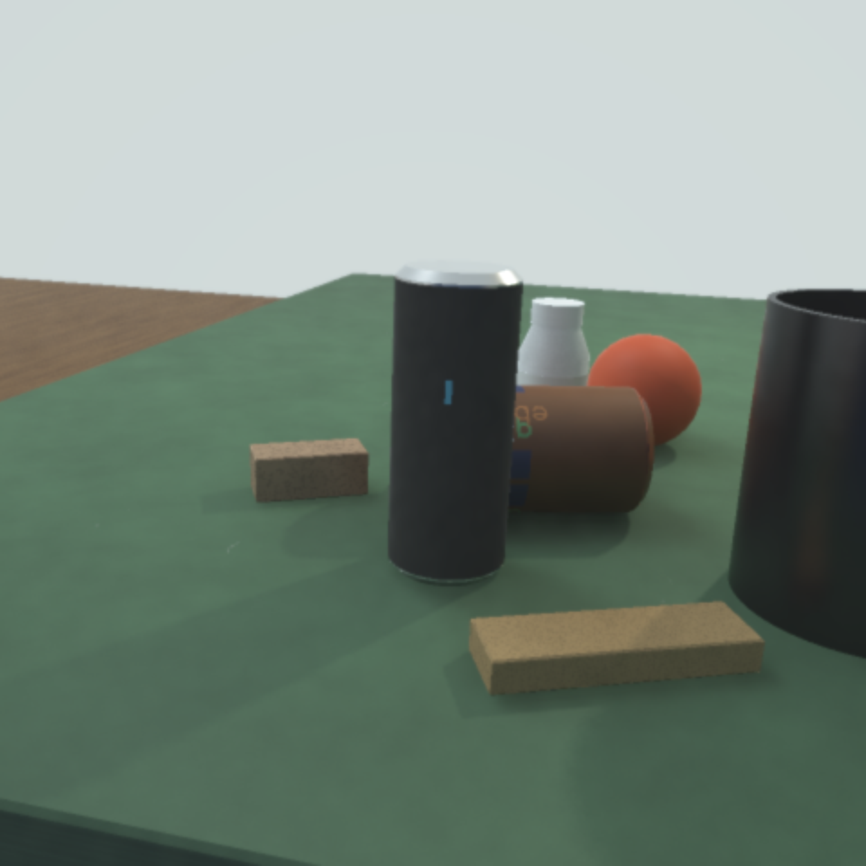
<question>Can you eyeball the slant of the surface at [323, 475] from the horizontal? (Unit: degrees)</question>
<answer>90°</answer>
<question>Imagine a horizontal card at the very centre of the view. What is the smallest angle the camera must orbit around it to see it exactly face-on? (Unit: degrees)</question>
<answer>73°</answer>
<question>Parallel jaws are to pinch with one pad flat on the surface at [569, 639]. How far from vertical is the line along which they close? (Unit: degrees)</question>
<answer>0°</answer>
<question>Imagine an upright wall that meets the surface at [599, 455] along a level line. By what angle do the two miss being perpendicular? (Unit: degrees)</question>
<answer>77°</answer>
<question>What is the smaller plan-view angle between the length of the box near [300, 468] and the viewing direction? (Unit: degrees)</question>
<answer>72°</answer>
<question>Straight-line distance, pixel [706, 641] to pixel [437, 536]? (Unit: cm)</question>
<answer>11.4 centimeters</answer>
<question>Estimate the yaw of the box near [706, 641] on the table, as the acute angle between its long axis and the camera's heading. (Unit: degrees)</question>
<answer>78°</answer>
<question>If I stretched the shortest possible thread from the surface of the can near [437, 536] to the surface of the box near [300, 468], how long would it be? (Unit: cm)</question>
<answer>6.5 centimeters</answer>
